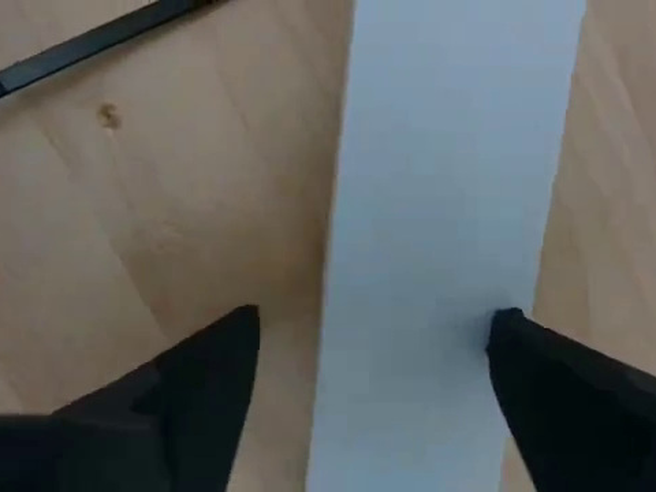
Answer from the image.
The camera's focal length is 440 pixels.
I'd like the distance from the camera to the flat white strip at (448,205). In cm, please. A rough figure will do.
9cm
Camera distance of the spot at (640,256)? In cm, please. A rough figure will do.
11cm
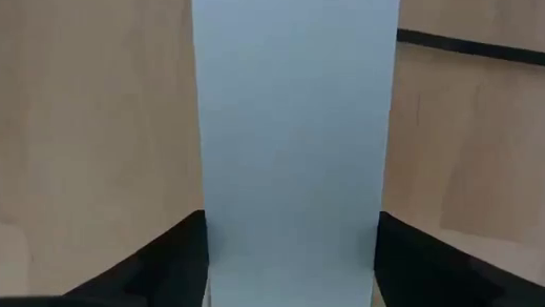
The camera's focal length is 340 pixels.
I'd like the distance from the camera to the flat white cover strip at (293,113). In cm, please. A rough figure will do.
10cm
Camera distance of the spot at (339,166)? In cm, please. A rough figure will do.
10cm
